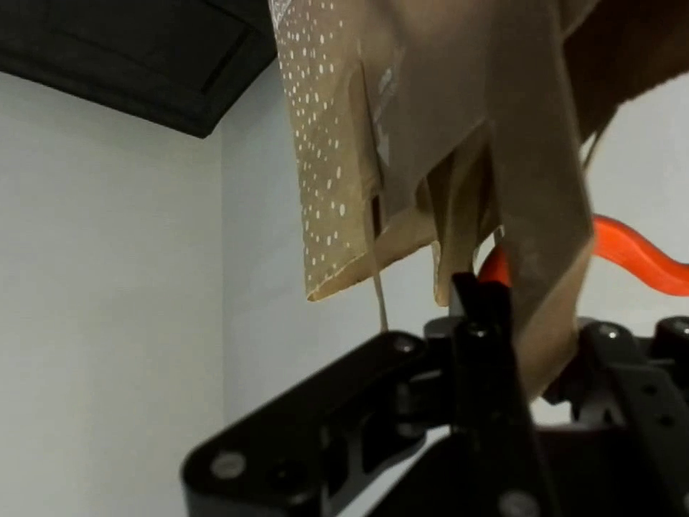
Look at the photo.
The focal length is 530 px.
Going by depth from the camera, is pixel (x=179, y=418) the nearer one relative to pixel (x=592, y=431)?
no
From the camera's point of view, is pixel (x=69, y=454) more than 8.6 feet away?
no
Give me the range from the camera to pixel (x=409, y=328). Say it as you would aloud.
three feet
Distance of pixel (x=69, y=454) relative to pixel (x=592, y=431)? Say it as you would aloud.
four feet
How far does pixel (x=231, y=322) sit from pixel (x=409, y=328)? Say it as you would aloud.
two feet
